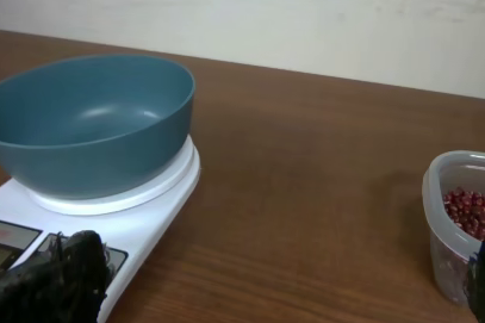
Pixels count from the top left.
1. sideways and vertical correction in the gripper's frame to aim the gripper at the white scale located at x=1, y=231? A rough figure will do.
22 centimeters to the left, then 13 centimeters down
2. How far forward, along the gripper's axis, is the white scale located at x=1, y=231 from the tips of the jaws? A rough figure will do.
about 15 centimeters
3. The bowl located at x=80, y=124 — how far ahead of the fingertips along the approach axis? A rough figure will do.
about 27 centimeters
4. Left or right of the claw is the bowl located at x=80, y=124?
left
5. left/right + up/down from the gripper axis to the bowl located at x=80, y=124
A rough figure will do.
21 centimeters to the left, then 10 centimeters down
